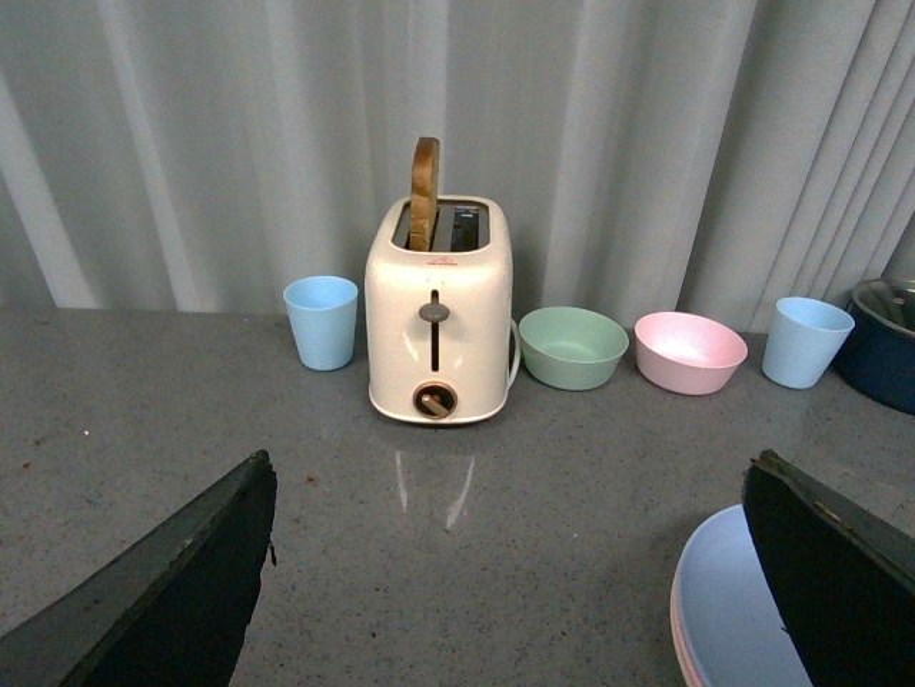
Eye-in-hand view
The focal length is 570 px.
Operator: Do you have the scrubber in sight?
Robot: No
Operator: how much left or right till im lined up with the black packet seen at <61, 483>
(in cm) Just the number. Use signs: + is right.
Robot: Not in frame
